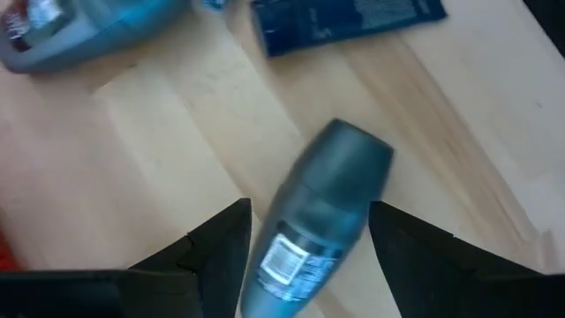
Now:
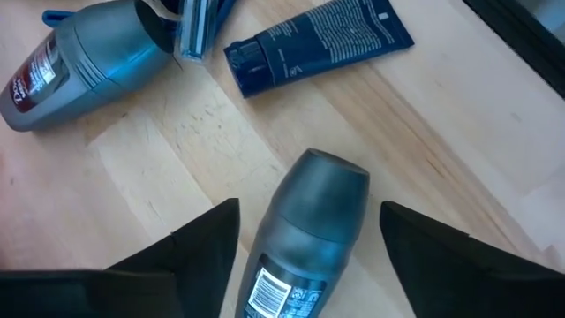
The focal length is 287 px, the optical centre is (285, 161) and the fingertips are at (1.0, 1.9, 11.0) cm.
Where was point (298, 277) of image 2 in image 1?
[315, 245]
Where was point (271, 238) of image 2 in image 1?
[290, 206]
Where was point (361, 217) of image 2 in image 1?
[381, 191]
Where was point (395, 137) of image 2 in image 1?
[415, 112]
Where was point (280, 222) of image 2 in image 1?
[301, 189]
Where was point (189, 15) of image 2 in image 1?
out of view
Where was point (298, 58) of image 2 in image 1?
[330, 20]
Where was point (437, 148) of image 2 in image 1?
[454, 125]
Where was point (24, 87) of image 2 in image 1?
[21, 22]
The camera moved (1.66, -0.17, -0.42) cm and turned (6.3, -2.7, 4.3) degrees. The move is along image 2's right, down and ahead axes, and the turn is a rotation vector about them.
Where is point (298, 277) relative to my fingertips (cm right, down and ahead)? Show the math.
Same point in image 1: (315, 245)
Lens distortion: small
Without the rotation = (315, 245) rotated by (-6.3, 2.7, -4.3) degrees = (338, 278)
Parallax in x = 338 - 298 = 40 px
Pixels from centre = 338 - 285 = 53 px
Depth = (focal length * move right - pixels from centre * move ahead) / parallax = (287 * 1.66 - 53 * (-0.42)) / 40 = (476.42 - (-22.26)) / 40 = 498.68 / 40 = 12.5 cm
Right of the camera = (x - centre x) * depth / focal length = (298 - 285) * 12.5 / 287 = 0.6 cm
Down from the camera = (y - centre y) * depth / focal length = (277 - 161) * 12.5 / 287 = 5.1 cm
From the fingertips = (right, down, depth) - fingertips = (0.6, 5.1, 12.5) - (1.0, 1.9, 11.0) = (-0.4, 3.2, 1.5) cm
Would closing now pinch that exact spot? no
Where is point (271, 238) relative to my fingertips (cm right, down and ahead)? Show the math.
Same point in image 1: (290, 206)
Lens distortion: small
Without the rotation = (290, 206) rotated by (-6.3, 2.7, -4.3) degrees = (308, 238)
Parallax in x = 308 - 271 = 37 px
Pixels from centre = 308 - 285 = 23 px
Depth = (focal length * move right - pixels from centre * move ahead) / parallax = (287 * 1.66 - 23 * (-0.42)) / 37 = (476.42 - (-9.66)) / 37 = 486.08 / 37 = 13.1 cm
Right of the camera = (x - centre x) * depth / focal length = (271 - 285) * 13.1 / 287 = -0.6 cm
Down from the camera = (y - centre y) * depth / focal length = (238 - 161) * 13.1 / 287 = 3.5 cm
From the fingertips = (right, down, depth) - fingertips = (-0.6, 3.5, 13.1) - (1.0, 1.9, 11.0) = (-1.6, 1.6, 2.1) cm
Would closing now pinch that exact spot? no
